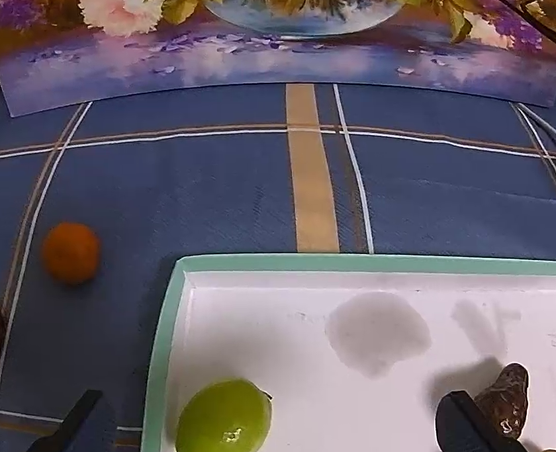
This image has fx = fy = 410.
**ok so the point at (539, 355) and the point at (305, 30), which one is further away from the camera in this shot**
point at (305, 30)

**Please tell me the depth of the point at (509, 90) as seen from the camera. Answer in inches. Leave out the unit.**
14.0

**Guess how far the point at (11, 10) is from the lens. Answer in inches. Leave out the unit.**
11.2

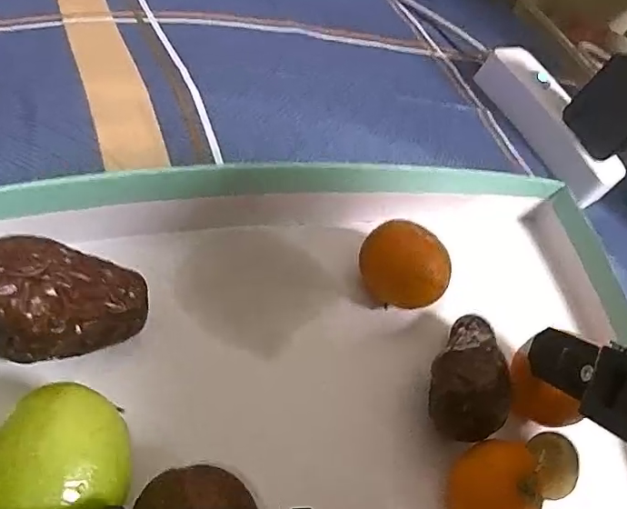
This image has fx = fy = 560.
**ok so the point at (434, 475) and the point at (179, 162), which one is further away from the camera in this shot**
point at (179, 162)

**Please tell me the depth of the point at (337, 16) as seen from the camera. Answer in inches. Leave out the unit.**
13.5

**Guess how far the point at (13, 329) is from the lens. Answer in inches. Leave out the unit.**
5.2

